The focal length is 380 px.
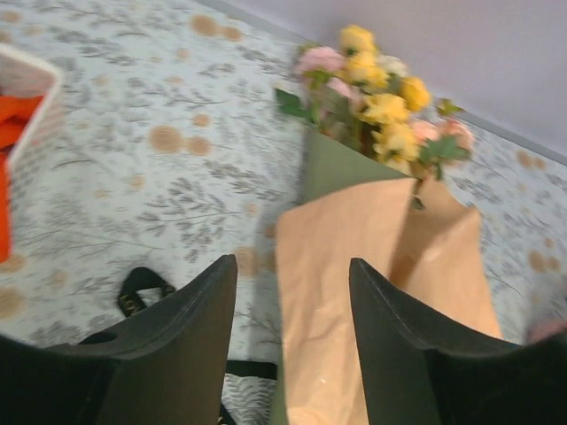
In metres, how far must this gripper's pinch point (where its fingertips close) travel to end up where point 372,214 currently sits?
0.24

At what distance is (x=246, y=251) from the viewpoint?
461 millimetres

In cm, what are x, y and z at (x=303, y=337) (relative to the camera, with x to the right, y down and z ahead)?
(1.8, 11.5, 34.6)

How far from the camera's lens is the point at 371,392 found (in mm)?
102

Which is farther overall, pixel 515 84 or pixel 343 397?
pixel 515 84

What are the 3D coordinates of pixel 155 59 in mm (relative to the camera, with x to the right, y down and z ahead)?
(-170, -203, 514)

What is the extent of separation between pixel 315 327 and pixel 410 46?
1.597 feet

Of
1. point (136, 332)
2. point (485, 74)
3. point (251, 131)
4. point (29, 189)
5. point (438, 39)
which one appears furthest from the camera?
point (485, 74)

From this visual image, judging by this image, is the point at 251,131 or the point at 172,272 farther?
the point at 251,131

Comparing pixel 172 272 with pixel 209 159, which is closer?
pixel 172 272

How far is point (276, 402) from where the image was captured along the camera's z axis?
397 mm

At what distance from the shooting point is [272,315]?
0.44 m

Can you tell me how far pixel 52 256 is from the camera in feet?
1.29

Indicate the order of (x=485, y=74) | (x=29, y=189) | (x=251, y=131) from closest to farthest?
(x=29, y=189), (x=251, y=131), (x=485, y=74)

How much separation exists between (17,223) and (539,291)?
0.72 meters

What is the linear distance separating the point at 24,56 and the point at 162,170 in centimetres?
16.9

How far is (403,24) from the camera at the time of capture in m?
0.57

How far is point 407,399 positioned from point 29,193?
1.448ft

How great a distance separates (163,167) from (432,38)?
45.3 centimetres

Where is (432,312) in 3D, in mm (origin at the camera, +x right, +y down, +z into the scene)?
(35, 24, 87)

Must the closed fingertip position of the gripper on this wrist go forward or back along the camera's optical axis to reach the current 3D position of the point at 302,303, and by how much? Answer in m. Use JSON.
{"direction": "forward", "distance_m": 0.214}

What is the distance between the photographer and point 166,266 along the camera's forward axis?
1.397 feet

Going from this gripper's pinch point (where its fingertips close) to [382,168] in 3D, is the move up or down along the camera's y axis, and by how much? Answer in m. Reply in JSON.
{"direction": "up", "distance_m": 0.074}

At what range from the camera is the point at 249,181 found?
19.49 inches

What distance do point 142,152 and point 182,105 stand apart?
86mm

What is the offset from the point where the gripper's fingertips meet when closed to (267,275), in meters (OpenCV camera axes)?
(-0.023, 0.056, 0.310)

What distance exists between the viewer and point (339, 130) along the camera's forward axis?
0.52m
